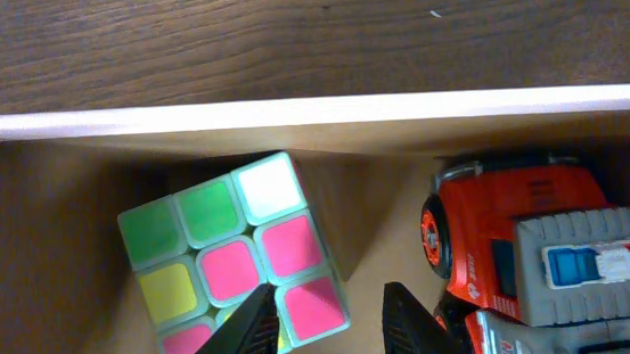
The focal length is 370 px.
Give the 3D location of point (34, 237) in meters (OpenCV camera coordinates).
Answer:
(-0.069, 0.015, 0.094)

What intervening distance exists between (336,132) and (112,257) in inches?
3.38

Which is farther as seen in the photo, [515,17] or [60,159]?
[515,17]

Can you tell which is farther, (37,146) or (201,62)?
(201,62)

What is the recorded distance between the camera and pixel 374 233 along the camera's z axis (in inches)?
6.50

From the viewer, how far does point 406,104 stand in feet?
0.24

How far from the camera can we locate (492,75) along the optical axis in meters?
0.17

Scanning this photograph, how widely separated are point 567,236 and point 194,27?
17.7 centimetres

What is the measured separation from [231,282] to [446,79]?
13.1cm

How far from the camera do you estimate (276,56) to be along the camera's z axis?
6.99 inches

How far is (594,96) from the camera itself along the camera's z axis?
0.227 ft

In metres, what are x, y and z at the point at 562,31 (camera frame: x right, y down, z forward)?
(0.119, -0.070, 0.169)

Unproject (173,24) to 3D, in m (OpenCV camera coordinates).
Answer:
(-0.069, -0.075, 0.182)

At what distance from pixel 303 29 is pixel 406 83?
0.184 ft

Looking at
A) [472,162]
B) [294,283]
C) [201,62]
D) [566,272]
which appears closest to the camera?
[566,272]

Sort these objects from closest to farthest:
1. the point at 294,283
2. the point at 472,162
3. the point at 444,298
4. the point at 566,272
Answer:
1. the point at 566,272
2. the point at 294,283
3. the point at 472,162
4. the point at 444,298

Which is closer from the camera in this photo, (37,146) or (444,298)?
(37,146)

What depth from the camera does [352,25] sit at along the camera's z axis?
17.6cm

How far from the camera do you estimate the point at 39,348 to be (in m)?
0.09

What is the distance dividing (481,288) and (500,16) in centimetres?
13.2

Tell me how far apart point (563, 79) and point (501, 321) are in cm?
12.6

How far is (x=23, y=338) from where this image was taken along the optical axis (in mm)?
89

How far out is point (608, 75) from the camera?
0.545 feet
